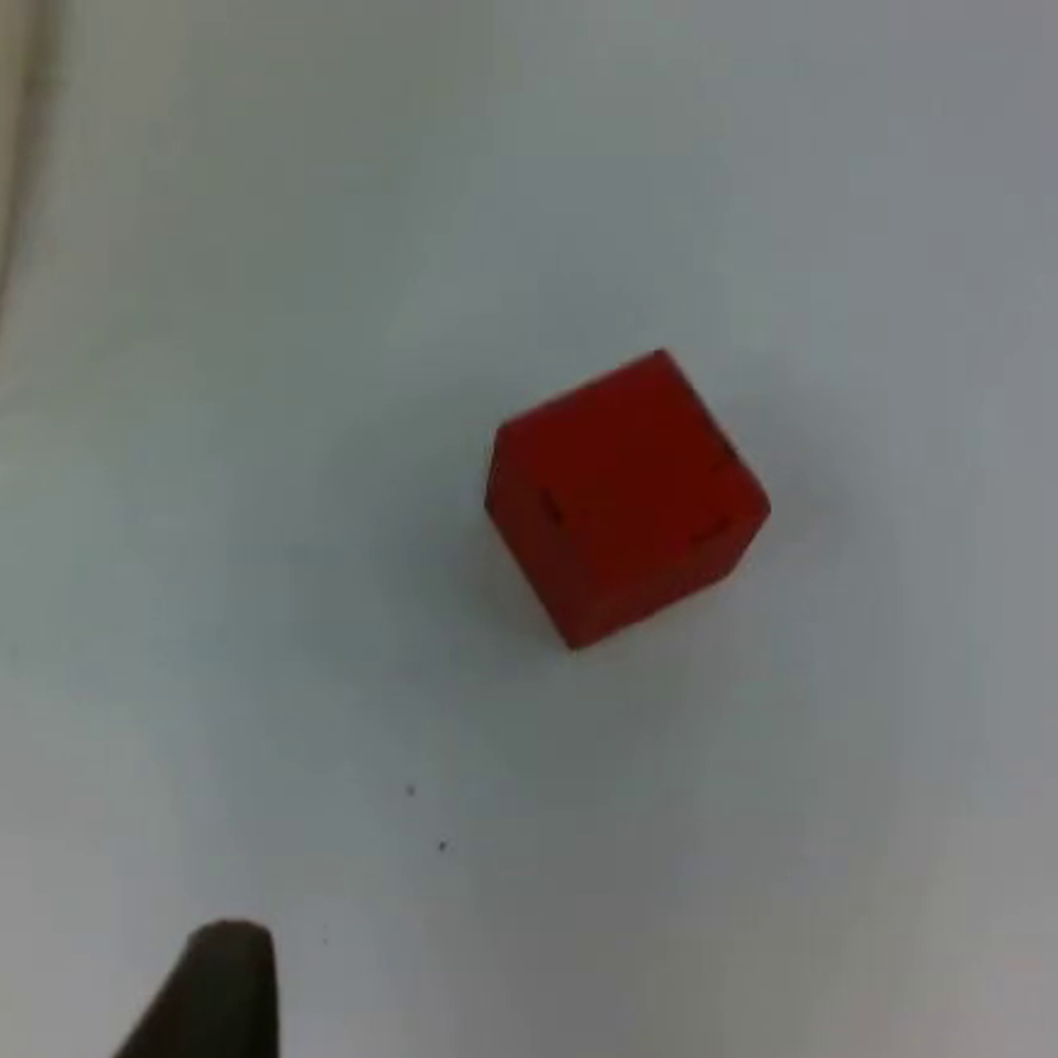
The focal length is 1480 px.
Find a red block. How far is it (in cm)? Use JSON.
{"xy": [623, 497], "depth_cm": 35.8}
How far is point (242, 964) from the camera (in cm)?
10.6
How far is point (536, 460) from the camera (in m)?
0.362
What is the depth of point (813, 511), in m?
0.414
